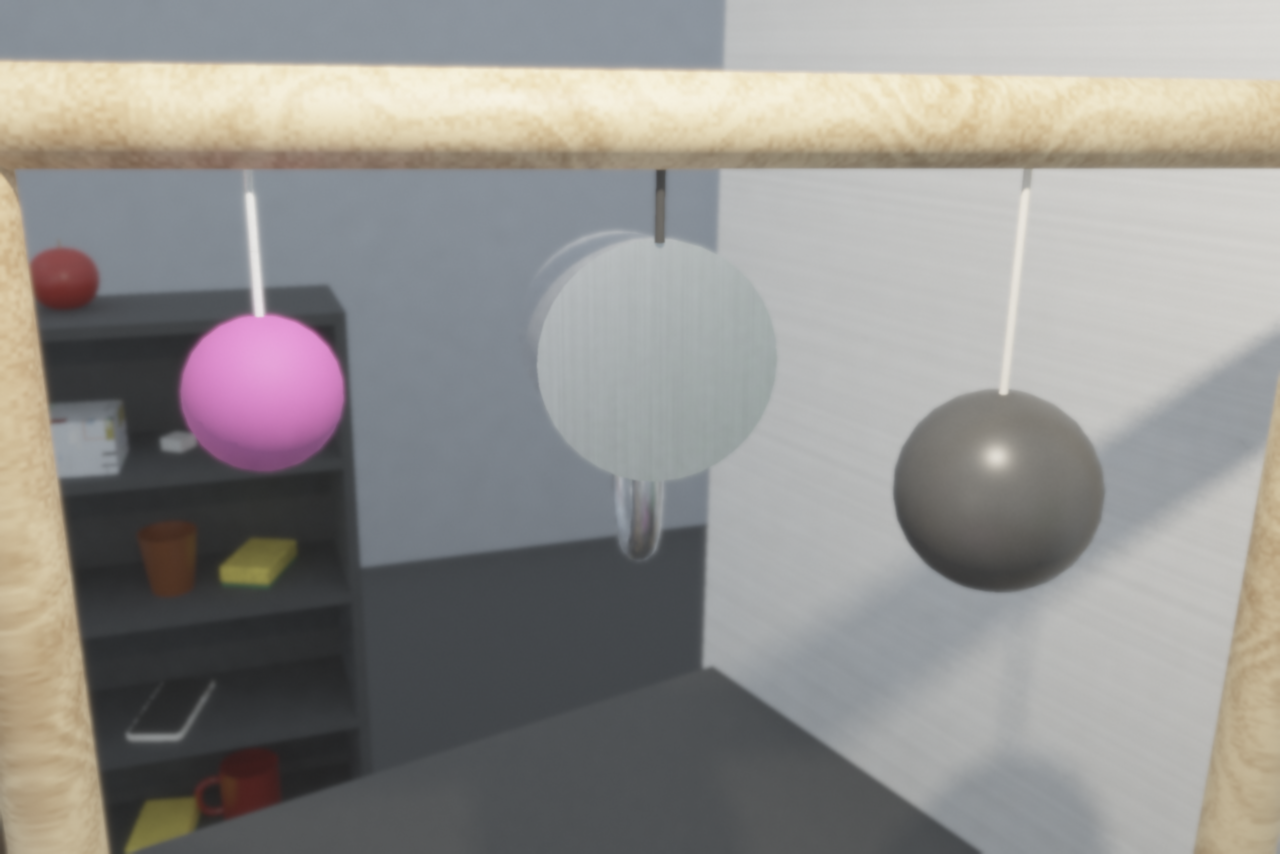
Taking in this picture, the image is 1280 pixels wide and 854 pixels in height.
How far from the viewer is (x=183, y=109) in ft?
0.958

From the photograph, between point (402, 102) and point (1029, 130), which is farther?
point (1029, 130)

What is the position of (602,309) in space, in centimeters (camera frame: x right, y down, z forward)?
(-1.1, -3.3, 33.7)

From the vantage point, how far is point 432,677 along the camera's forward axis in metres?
2.543

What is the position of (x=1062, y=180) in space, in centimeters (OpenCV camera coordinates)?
(20.5, -11.9, 57.7)

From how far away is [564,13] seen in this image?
2864 mm

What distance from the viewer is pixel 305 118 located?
0.297 meters

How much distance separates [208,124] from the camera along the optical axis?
29.4 cm

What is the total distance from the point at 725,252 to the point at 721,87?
0.494 meters

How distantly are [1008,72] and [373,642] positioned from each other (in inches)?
91.90

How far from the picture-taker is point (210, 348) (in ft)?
1.022

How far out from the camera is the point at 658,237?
334 millimetres

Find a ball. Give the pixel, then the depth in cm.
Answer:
(262, 393), 30.7 cm

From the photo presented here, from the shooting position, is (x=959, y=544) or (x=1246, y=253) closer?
(x=959, y=544)

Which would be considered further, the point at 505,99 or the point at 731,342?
the point at 731,342

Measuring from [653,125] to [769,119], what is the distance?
3.2 cm

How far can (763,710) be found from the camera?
0.838 meters

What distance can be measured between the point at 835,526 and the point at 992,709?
14.9 cm
